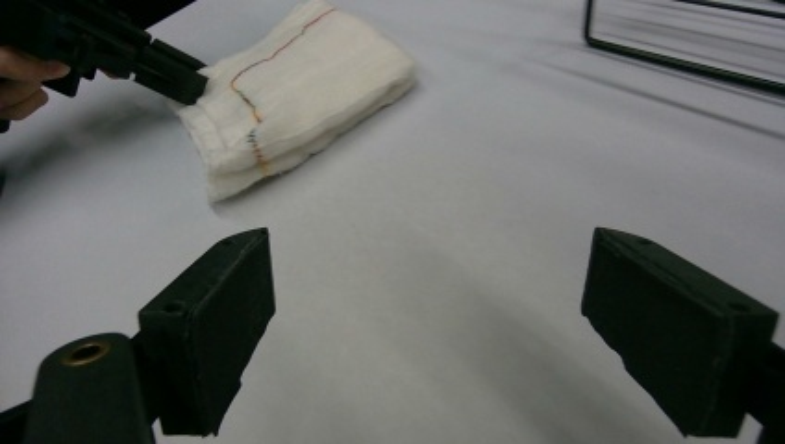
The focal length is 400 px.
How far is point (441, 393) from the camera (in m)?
0.136
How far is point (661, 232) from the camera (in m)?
0.151
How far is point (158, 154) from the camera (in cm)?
26.7
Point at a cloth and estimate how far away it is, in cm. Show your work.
Position in the image: (295, 89)
Endpoints: (198, 152), (377, 33)
Size in the image = sqrt((377 - 198)^2 + (152 - 33)^2) = 215 px
Actual size ≈ 13.6 cm
Distance = focal length * actual size / size in the image = 400 * 13.6 / 215 = 25.3 cm
